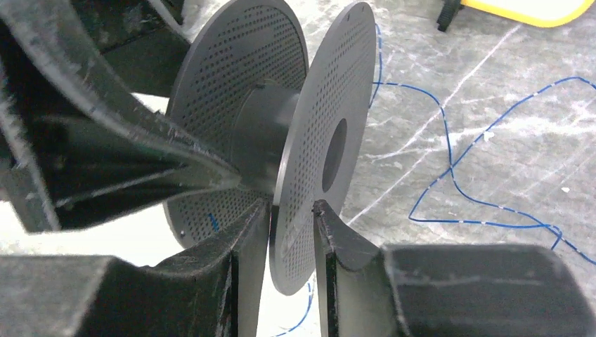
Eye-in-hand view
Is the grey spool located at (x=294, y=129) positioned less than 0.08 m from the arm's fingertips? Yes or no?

yes

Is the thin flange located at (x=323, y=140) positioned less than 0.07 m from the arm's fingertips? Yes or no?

yes

